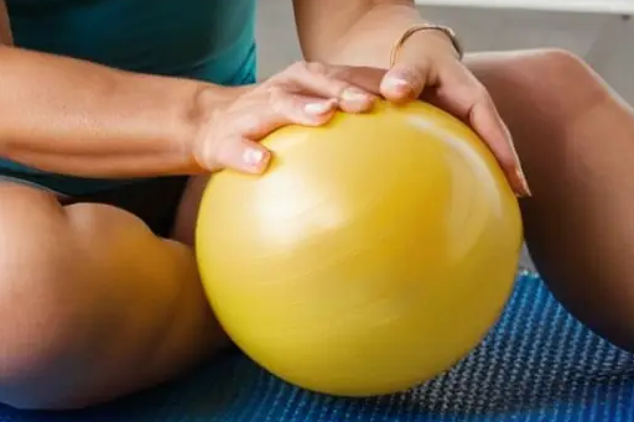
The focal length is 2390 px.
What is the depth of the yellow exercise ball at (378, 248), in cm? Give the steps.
Edge pixels: (194, 246), (522, 246)
Actual span ~ 23.3 cm
Apparent span = 522 - 194 = 328 px
Distance from the camera = focal length * actual span / apparent span = 2390 * 23.3 / 328 = 169.8 cm
